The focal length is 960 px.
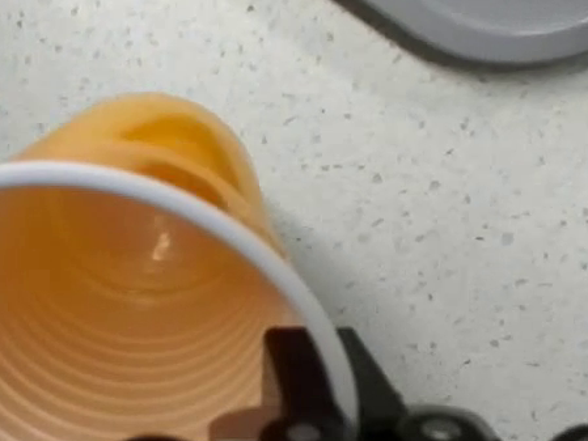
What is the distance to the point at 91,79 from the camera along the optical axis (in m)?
0.32

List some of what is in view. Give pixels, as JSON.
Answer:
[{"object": "orange cup", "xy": [55, 340]}]

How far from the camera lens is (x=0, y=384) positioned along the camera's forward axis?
7.88 inches

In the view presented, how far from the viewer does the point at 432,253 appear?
0.34m

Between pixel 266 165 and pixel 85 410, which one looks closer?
pixel 85 410

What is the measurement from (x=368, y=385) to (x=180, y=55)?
0.635 feet

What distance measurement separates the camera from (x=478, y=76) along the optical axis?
31.9 cm

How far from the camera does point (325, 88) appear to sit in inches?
12.67

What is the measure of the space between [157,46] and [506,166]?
12.1 centimetres

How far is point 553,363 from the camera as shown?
0.36 meters

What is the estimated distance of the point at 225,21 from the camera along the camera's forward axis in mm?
314

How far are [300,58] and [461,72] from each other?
51 mm

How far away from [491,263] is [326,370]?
0.677ft

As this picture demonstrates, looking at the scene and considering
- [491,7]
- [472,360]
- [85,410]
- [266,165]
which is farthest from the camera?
[472,360]

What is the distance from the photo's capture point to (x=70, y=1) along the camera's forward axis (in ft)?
1.03

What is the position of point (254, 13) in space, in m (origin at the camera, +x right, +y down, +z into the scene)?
(-0.013, -0.066, 0.313)

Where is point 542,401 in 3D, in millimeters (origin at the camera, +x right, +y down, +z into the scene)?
(89, 66, 361)
